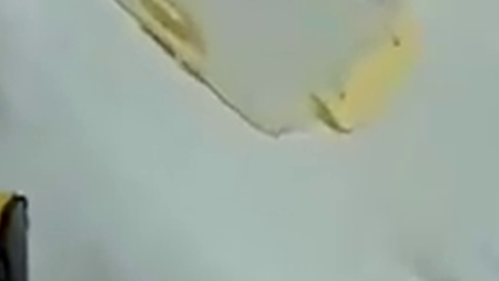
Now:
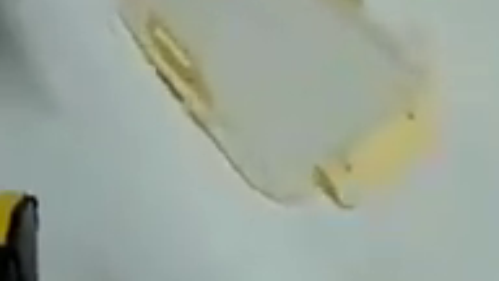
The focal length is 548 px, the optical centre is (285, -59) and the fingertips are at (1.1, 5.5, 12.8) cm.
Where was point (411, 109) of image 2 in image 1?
[397, 36]
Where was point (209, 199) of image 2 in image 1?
[208, 139]
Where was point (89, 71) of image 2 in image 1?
[78, 42]
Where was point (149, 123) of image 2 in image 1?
[142, 79]
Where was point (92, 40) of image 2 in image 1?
[79, 14]
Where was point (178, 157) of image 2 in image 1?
[172, 106]
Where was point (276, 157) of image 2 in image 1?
[270, 94]
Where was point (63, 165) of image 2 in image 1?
[62, 129]
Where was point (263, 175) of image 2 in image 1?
[259, 112]
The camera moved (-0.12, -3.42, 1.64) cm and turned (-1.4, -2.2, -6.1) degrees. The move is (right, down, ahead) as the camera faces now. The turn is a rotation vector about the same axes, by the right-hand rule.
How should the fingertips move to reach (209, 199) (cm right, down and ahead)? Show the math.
Match in image 1: (208, 139)
Lens distortion: too large to triangulate
Depth by eye ≈ 22.8 cm
Right of the camera ≈ -3.4 cm
Down from the camera ≈ 11.7 cm
From the fingertips = (right, down, depth) - fingertips = (-3.4, 11.7, 22.8) - (1.1, 5.5, 12.8) = (-4.5, 6.2, 10.0) cm
Would the fingertips close on that exact spot? no
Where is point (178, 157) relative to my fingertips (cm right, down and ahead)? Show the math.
Match in image 1: (172, 106)
Lens distortion: too large to triangulate
Depth by eye ≈ 24.5 cm
Right of the camera ≈ -5.1 cm
Down from the camera ≈ 10.4 cm
From the fingertips = (right, down, depth) - fingertips = (-5.1, 10.4, 24.5) - (1.1, 5.5, 12.8) = (-6.2, 4.9, 11.7) cm
Would the fingertips close on that exact spot? no
